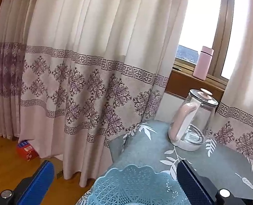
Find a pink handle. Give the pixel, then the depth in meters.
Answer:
(182,119), 0.429 meters

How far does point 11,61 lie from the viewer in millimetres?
945

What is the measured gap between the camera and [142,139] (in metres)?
0.464

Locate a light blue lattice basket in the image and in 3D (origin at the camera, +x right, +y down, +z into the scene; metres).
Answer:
(115, 179), at (-0.018, 0.141, 0.254)

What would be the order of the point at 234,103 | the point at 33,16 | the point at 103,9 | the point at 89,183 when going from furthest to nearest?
the point at 89,183, the point at 33,16, the point at 103,9, the point at 234,103

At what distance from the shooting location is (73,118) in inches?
31.67

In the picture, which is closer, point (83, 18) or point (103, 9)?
point (103, 9)

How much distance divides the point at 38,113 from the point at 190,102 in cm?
102.9

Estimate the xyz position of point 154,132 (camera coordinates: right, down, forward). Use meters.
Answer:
(0.103, 0.105, 0.536)

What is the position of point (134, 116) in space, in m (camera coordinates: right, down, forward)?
(0.040, 0.064, 0.726)

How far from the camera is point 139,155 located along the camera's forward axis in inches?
15.26

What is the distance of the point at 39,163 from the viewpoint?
1.045m

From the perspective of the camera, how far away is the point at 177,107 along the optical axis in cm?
72.7

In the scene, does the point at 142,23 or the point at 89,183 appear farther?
the point at 89,183

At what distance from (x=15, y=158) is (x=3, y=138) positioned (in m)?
0.324

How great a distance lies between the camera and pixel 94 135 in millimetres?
817

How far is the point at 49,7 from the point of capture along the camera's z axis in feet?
2.589

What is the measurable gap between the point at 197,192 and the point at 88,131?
790mm

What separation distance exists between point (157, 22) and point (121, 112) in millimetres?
458
